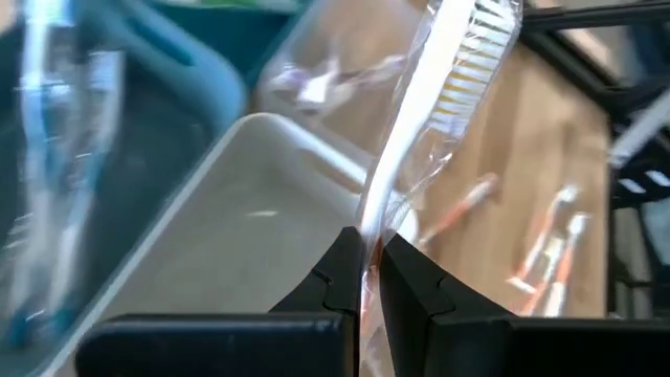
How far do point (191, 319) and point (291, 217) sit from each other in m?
0.25

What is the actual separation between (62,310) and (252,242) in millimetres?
119

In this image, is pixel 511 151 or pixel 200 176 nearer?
pixel 200 176

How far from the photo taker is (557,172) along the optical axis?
457 millimetres

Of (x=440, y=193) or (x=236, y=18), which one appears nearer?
(x=236, y=18)

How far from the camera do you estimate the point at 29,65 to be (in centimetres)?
18.6

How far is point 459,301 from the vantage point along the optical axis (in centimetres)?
6.3

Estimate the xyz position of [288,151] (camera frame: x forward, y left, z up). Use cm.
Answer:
(23.9, 3.4, 2.8)

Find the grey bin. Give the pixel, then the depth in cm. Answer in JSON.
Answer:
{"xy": [241, 199], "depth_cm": 27.0}

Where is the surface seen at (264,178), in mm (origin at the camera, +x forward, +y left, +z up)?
(275, 59, 10)

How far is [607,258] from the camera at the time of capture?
1.454ft

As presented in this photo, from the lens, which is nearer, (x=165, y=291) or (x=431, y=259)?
(x=165, y=291)

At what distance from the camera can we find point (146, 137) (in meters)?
0.25

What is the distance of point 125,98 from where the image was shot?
0.793ft

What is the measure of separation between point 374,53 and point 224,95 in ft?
0.68

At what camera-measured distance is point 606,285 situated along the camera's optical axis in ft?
1.39

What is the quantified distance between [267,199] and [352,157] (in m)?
0.08

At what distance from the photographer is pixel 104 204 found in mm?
222

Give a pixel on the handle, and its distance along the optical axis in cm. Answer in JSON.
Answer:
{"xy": [369, 246], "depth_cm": 9.6}
